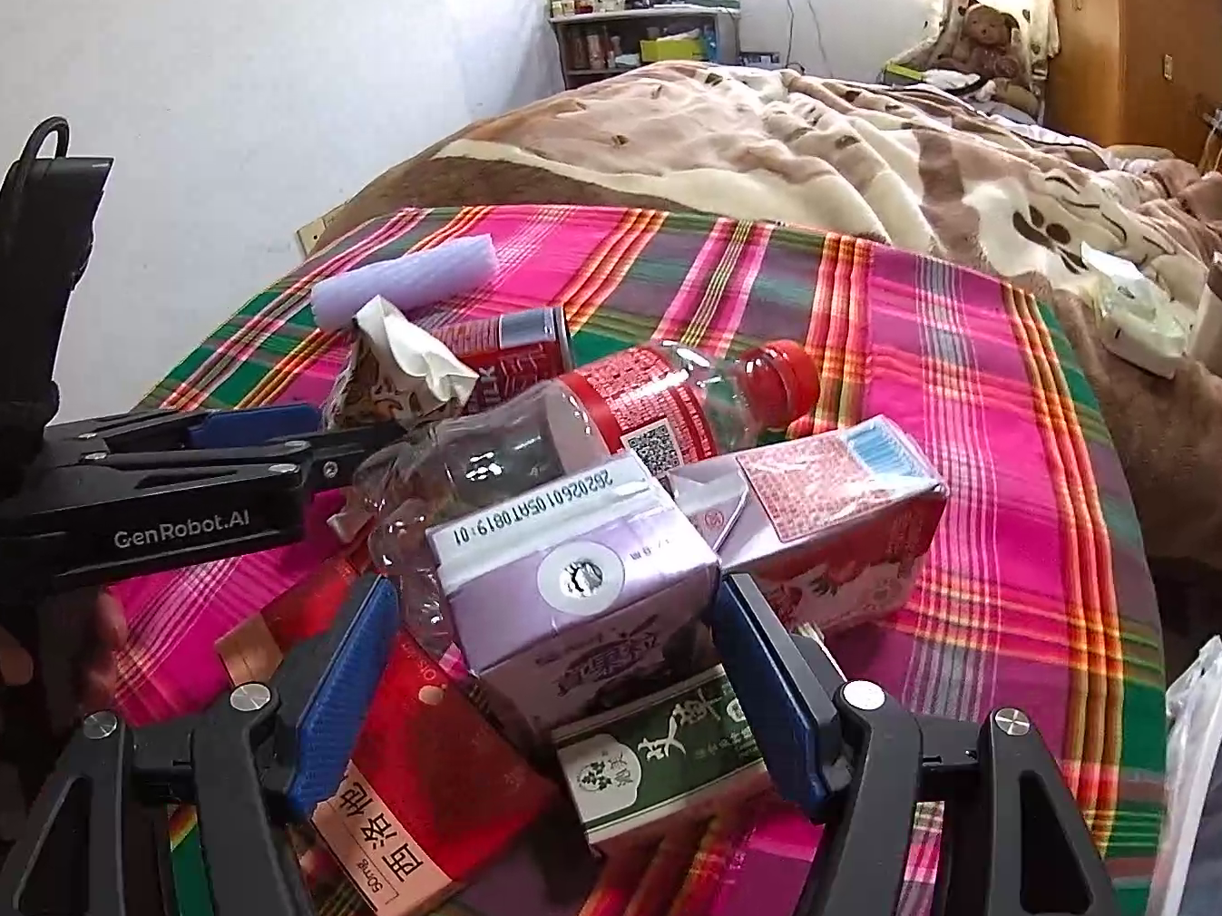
how wide the purple milk carton near <581, 598> is? Reply in plain English.

Around 51 mm, I'd say.

distance the green box near <663, 761> and the red box near <418, 797>
Reply in plain English.

The distance is about 62 mm.

camera to the red box near <418, 797> distance pls
Reply in plain English.

About 118 mm.

Quick one: depth of the purple milk carton near <581, 598>? Reply in plain English.

It's roughly 103 mm from the lens.

